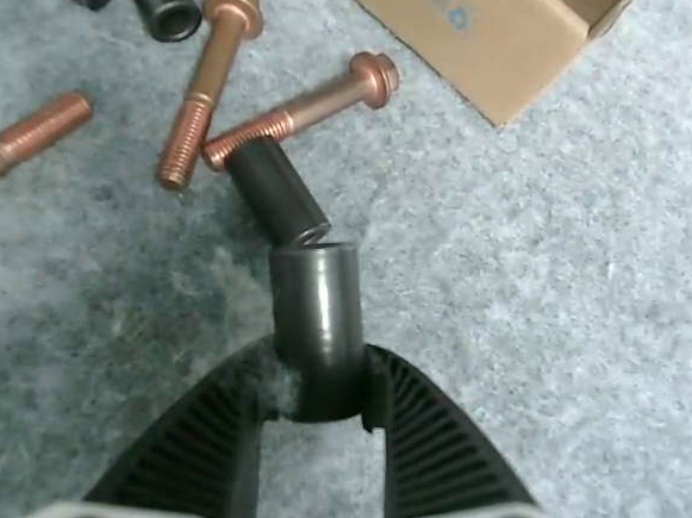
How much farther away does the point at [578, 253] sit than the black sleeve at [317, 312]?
9.0 centimeters.
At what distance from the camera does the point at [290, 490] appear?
14.1 centimeters.
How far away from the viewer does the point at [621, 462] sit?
17.7 centimeters.
